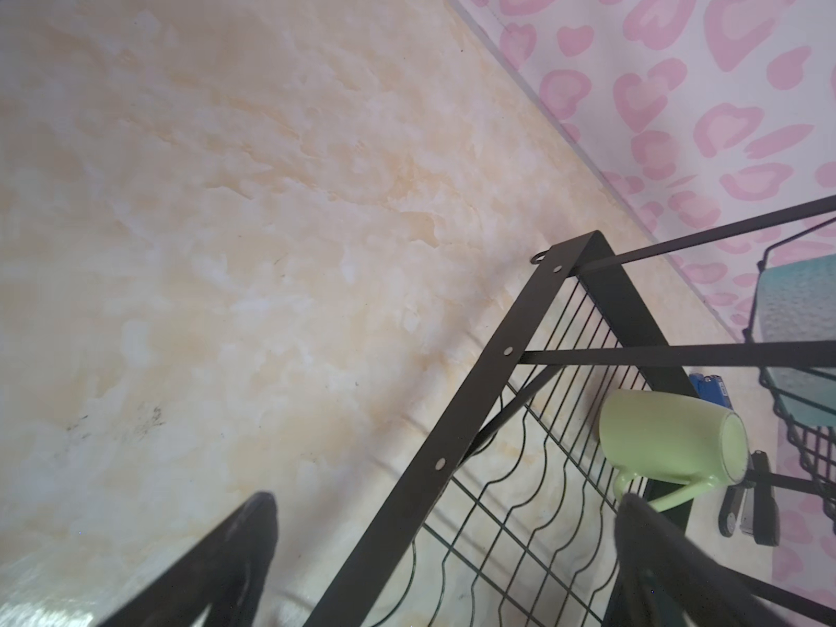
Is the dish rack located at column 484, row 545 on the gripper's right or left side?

right

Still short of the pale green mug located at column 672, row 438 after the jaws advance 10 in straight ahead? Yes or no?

no

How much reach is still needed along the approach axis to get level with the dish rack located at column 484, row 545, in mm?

around 128 mm

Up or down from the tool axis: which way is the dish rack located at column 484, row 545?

down

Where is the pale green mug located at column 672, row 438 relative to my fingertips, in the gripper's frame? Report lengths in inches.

right: 8.4 in, down: 6.0 in, forward: 6.9 in

